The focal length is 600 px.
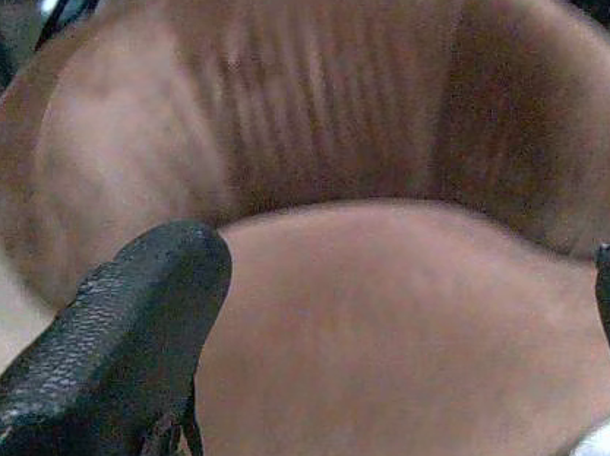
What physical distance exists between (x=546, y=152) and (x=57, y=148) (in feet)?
2.03

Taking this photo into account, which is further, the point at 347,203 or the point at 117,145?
the point at 347,203

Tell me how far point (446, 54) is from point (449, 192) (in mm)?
209

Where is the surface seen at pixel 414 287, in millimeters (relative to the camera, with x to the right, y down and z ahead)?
(136, 74, 736)

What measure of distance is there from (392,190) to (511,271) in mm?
262

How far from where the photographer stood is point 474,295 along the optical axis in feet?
2.35

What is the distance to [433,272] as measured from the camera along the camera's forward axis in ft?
2.50

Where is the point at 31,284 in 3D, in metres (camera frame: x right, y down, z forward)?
(-0.333, 0.069, 0.767)

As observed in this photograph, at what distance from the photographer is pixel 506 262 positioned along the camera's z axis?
0.79m

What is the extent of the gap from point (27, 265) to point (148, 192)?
17.9 centimetres

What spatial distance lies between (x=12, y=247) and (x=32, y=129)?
14.6cm

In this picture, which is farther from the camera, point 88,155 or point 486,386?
point 88,155

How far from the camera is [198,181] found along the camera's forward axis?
0.91m

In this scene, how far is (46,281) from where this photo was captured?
765 millimetres

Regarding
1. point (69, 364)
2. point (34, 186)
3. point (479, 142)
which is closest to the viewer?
point (69, 364)

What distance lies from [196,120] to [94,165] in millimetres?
173

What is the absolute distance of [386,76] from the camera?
35.30 inches

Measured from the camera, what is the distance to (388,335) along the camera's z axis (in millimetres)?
670

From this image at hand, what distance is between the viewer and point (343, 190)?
0.96 meters

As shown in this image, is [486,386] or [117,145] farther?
[117,145]

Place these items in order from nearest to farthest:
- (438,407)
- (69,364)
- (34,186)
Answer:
(69,364) < (438,407) < (34,186)

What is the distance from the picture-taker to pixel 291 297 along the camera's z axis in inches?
29.22

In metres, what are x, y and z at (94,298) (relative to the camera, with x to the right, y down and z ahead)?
(-0.025, 0.008, 0.073)
